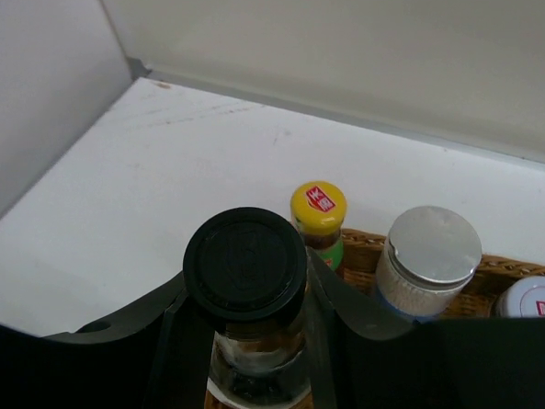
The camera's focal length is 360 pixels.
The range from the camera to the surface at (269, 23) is 0.49 metres.
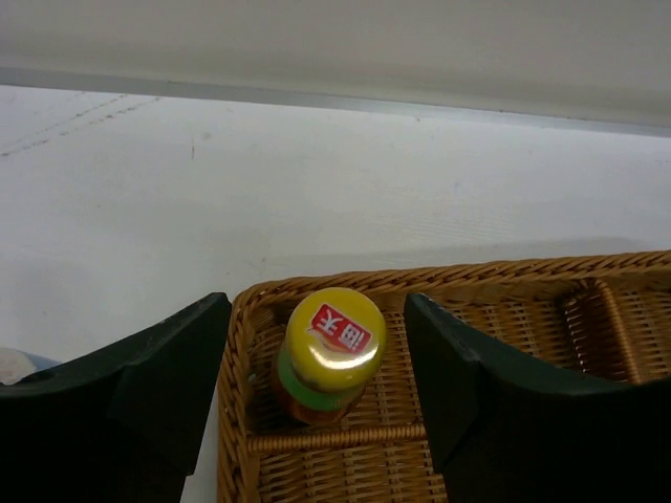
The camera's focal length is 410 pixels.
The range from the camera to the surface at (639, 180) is 0.40 metres.
